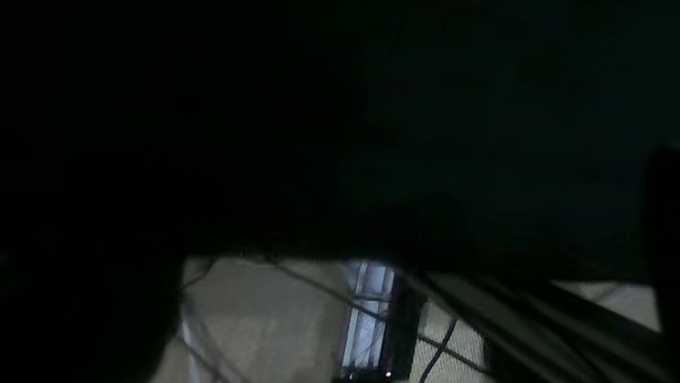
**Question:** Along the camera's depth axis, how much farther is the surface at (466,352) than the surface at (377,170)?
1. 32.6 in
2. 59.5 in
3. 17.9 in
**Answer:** 1.

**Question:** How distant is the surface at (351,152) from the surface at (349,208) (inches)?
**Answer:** 0.5 in.

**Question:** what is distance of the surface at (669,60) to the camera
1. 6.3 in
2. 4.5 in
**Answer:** 1.

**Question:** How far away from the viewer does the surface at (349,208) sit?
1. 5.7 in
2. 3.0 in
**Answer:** 1.

